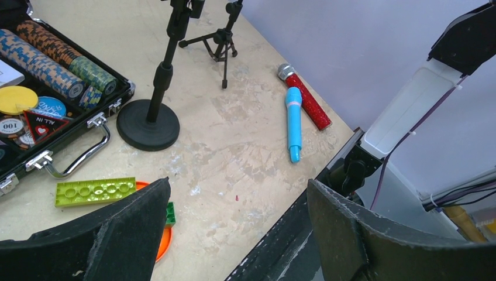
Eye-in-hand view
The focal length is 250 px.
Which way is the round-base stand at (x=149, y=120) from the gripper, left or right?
Left
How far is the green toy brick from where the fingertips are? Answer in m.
0.294 m
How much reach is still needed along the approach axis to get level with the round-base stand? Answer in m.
0.248 m
